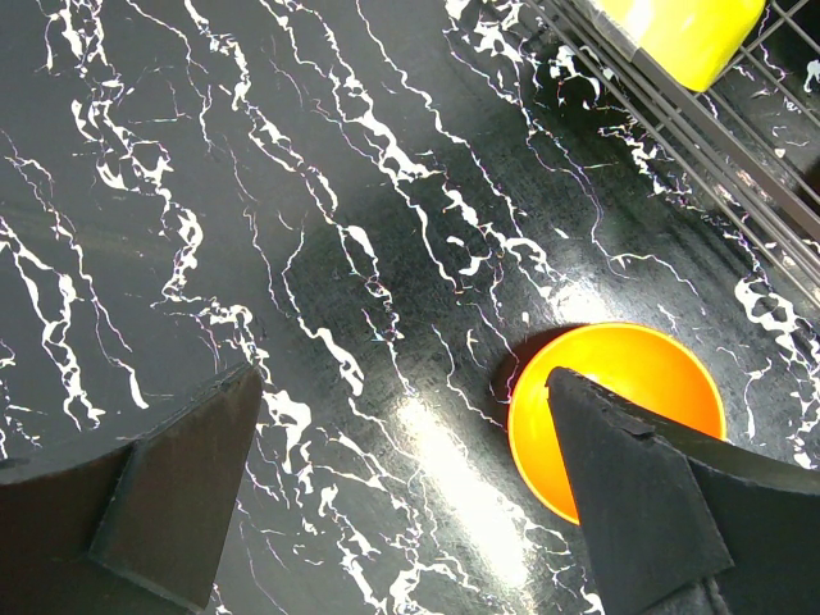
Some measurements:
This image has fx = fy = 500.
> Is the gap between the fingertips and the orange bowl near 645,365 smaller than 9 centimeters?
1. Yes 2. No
2. No
